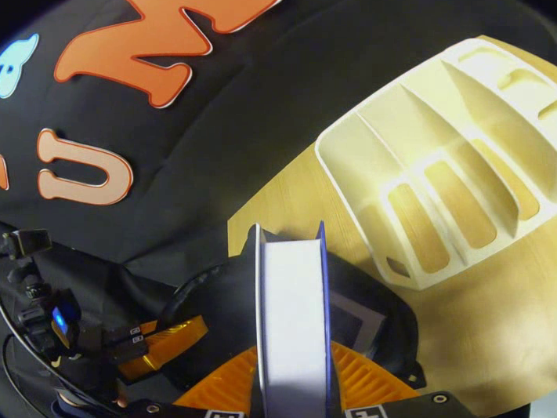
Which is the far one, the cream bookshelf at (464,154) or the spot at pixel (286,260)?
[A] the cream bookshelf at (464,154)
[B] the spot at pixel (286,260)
[A]

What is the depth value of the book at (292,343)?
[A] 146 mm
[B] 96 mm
[B]

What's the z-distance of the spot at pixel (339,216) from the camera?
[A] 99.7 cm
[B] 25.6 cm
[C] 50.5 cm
[C]

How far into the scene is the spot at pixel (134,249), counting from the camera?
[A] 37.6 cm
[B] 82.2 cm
[B]

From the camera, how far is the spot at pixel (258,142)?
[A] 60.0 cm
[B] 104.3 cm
[A]

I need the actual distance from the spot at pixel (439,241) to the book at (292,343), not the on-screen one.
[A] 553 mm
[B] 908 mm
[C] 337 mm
[C]

